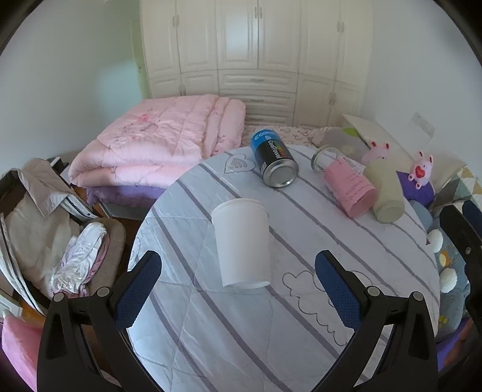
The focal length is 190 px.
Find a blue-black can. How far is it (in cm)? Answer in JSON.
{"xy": [274, 161], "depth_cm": 28.1}
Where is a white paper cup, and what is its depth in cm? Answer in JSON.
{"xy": [242, 241], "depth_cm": 18.8}
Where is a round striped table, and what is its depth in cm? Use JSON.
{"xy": [301, 317], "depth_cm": 16.9}
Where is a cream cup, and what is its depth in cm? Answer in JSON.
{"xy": [386, 193], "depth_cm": 23.4}
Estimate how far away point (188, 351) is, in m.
0.141
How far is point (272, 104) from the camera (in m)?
1.687
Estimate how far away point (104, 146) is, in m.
0.780
